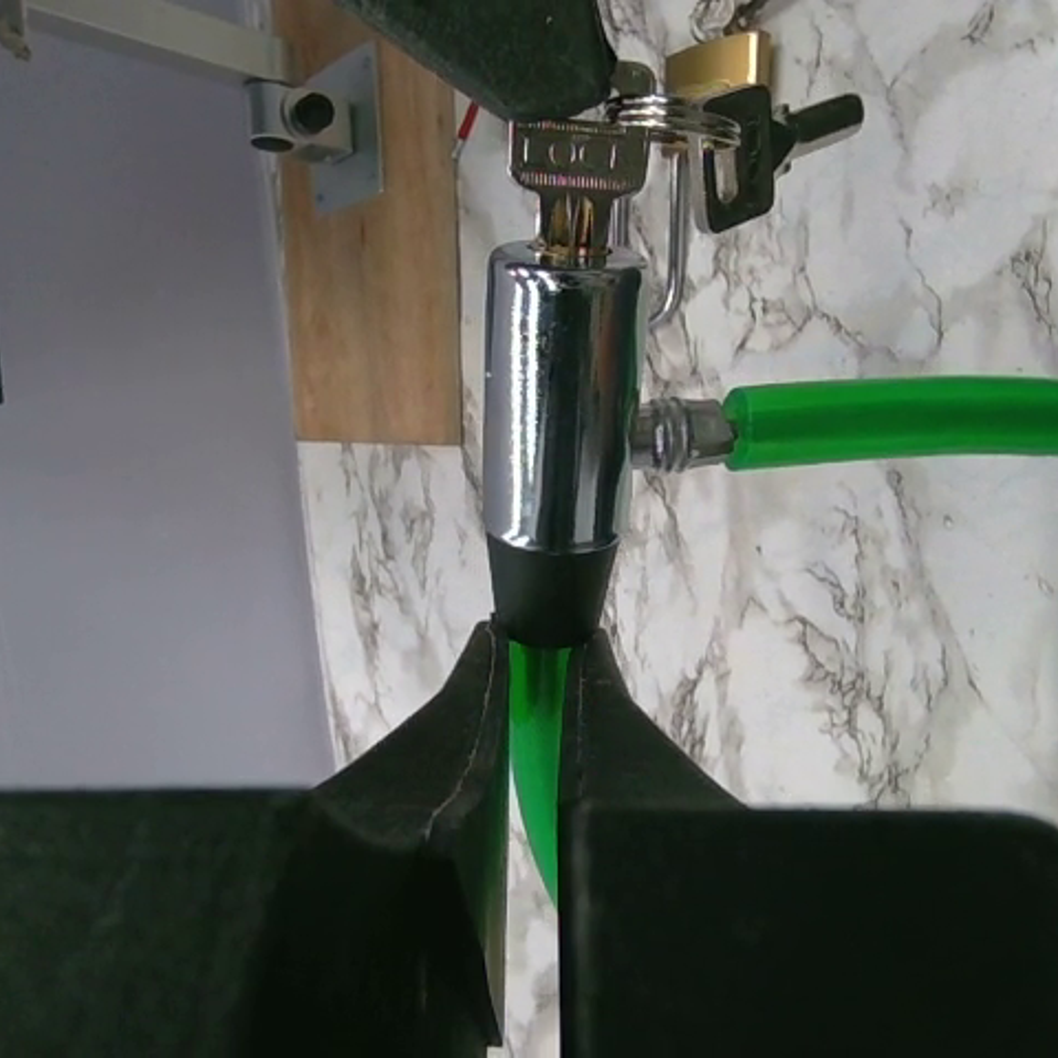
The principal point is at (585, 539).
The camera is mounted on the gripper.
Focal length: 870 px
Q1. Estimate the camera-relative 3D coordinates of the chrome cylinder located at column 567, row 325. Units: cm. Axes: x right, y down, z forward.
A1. (-0.2, -2.7, 10.8)

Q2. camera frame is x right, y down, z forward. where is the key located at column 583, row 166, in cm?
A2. (0.0, -4.7, 10.9)

